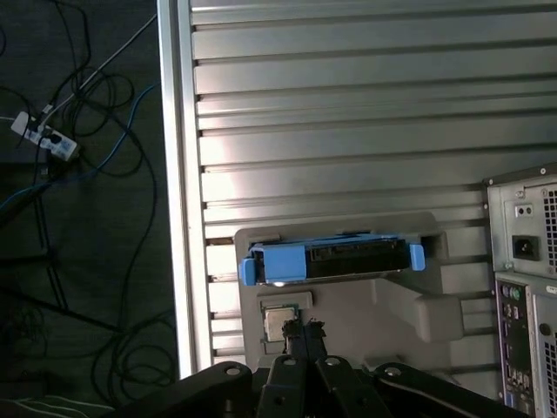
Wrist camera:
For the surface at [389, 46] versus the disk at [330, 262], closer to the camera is the disk at [330, 262].
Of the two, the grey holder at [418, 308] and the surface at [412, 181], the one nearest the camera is the grey holder at [418, 308].
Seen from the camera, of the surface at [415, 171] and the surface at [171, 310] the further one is the surface at [171, 310].
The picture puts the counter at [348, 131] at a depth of 37.6 cm.
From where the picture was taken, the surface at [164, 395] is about 9.2 cm away.
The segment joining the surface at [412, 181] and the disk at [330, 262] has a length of 20.6 cm.
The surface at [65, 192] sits 114.7 cm from the camera.
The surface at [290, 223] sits 37.1 cm from the camera.
